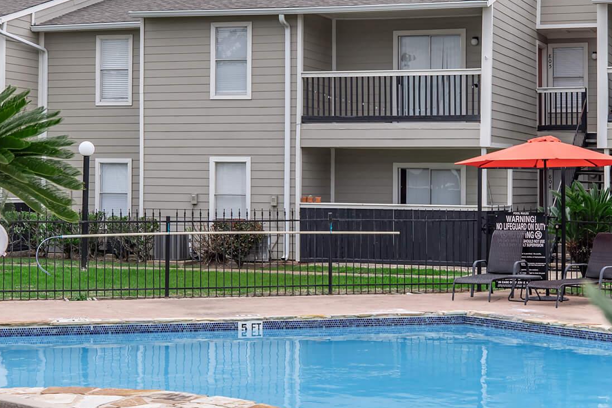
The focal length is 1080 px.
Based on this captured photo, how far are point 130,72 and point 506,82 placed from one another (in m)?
9.28

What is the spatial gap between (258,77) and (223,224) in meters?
3.70

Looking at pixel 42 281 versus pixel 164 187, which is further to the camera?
pixel 164 187

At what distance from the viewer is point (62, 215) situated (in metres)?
8.51

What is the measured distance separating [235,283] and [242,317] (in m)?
4.78

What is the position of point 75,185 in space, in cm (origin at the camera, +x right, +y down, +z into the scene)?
(-184, -15, 886)

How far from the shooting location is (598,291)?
1.15 metres

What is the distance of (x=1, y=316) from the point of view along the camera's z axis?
49.6 ft

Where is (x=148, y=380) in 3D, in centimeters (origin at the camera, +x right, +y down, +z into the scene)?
(-177, 200, 1243)

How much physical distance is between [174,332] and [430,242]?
28.5 ft

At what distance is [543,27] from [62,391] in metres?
17.8

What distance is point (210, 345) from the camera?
14.6 m

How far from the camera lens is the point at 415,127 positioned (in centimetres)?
2324

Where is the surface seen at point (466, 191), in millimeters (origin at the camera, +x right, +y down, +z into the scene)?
(3691, -283, 24599)

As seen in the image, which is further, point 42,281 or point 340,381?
point 42,281

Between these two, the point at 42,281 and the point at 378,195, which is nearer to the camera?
the point at 42,281

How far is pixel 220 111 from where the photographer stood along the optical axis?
25.0m

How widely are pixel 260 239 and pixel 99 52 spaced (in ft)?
23.6

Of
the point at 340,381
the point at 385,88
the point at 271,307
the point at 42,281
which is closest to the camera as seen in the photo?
the point at 340,381

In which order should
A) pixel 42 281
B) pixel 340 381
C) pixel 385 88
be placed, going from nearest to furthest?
pixel 340 381, pixel 42 281, pixel 385 88

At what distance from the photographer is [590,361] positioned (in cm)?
1306

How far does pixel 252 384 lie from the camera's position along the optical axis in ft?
39.9

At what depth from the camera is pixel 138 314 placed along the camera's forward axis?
15.4 meters
